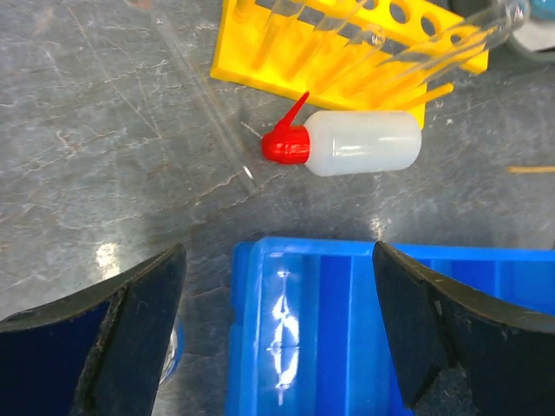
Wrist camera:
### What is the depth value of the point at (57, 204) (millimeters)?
It's 264 mm away.

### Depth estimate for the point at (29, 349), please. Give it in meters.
Its depth is about 0.057 m.

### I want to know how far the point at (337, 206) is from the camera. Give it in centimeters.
34.7 cm, roughly.

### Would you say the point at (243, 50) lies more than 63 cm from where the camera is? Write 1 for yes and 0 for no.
0

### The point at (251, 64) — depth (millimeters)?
310 mm, roughly.

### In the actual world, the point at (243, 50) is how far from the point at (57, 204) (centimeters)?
Just about 20.4 cm.

